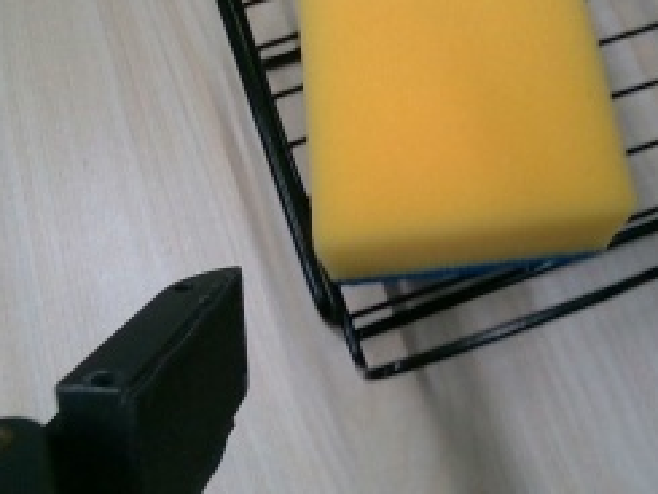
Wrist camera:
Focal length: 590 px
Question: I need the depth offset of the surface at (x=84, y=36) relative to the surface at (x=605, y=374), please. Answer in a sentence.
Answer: Measured from the camera, the surface at (x=84, y=36) sits behind the surface at (x=605, y=374) by 6.5 cm.

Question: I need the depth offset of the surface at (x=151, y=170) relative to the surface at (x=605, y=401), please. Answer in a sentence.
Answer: Measured from the camera, the surface at (x=151, y=170) sits behind the surface at (x=605, y=401) by 4.6 cm.

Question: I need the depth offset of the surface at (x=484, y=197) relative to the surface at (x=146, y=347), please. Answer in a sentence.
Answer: Measured from the camera, the surface at (x=484, y=197) sits behind the surface at (x=146, y=347) by 4.7 cm.

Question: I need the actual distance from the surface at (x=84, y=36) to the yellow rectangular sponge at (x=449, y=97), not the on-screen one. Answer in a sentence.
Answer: Measured point to point, the surface at (x=84, y=36) and the yellow rectangular sponge at (x=449, y=97) are 16.6 cm apart.

